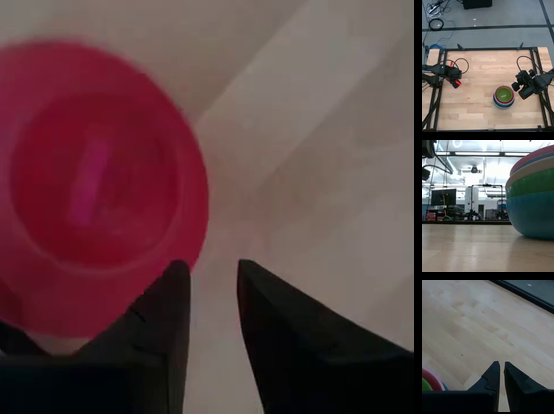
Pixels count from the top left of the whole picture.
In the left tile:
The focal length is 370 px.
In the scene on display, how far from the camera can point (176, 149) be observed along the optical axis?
0.188 meters

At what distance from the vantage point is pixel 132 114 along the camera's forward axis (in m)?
0.183

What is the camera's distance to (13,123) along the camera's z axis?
0.183m

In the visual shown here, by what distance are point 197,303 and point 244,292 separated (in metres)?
0.117

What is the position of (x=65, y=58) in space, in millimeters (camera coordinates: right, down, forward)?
(-69, -73, 178)

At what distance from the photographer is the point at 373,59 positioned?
0.585ft

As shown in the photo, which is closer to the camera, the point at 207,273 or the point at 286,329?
the point at 286,329

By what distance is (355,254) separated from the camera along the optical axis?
0.200 metres

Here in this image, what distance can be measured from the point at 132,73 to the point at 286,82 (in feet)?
0.242

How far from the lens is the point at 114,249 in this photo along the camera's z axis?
7.73 inches

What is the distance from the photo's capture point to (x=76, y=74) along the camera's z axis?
17.9cm

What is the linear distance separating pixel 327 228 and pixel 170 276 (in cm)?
12.9

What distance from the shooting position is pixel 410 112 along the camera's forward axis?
18.4 cm

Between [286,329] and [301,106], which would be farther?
[301,106]

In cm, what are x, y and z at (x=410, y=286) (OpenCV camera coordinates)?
(10.8, 4.3, 20.4)

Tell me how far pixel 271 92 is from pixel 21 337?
0.187 meters
